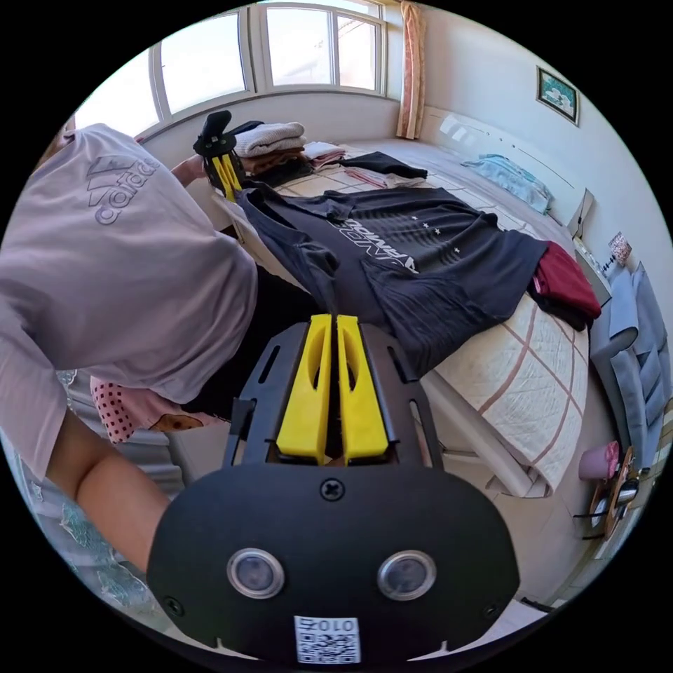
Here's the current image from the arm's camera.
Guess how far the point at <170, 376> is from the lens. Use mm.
Around 306 millimetres.
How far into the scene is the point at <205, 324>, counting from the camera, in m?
I'd estimate 0.327 metres.
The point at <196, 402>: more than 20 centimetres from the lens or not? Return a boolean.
True
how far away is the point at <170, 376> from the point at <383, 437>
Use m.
~0.422 metres
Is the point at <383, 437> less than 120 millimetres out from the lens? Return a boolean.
True
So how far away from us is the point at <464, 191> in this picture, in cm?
75.3 centimetres or so.
